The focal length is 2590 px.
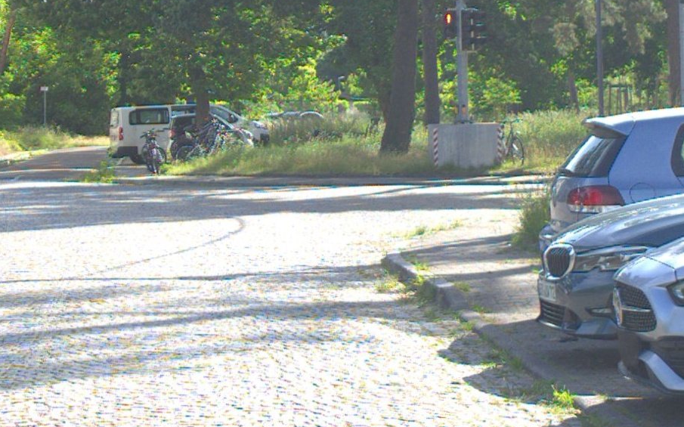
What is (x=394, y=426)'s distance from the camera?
12621mm

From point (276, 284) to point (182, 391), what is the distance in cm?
889

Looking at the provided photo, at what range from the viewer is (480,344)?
1745 cm

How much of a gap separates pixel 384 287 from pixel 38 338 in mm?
5697

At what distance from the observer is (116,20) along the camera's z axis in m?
73.2

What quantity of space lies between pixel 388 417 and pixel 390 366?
284cm

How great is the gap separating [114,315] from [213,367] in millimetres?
4239

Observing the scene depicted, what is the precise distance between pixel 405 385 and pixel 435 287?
7.64 m

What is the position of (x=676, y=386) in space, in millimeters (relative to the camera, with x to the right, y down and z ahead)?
(1617, 831, 12681)

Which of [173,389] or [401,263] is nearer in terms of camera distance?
[173,389]

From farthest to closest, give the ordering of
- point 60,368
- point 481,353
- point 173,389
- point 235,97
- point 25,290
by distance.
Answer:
point 235,97 > point 25,290 > point 481,353 > point 60,368 > point 173,389

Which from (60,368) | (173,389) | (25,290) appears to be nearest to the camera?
(173,389)

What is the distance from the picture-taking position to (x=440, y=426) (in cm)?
1259

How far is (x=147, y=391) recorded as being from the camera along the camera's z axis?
13983 mm

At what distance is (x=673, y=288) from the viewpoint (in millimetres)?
12698

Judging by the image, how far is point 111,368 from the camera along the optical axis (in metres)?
15.3

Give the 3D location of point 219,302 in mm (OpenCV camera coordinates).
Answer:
(-970, 701, 20566)

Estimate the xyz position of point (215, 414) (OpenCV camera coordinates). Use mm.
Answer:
(-632, 1000, 12980)

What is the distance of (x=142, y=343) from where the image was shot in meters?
16.9

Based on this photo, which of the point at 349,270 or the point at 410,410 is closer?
the point at 410,410

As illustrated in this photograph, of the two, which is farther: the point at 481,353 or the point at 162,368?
the point at 481,353

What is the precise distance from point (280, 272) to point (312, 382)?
991 cm

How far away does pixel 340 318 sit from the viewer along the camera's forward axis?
62.2ft
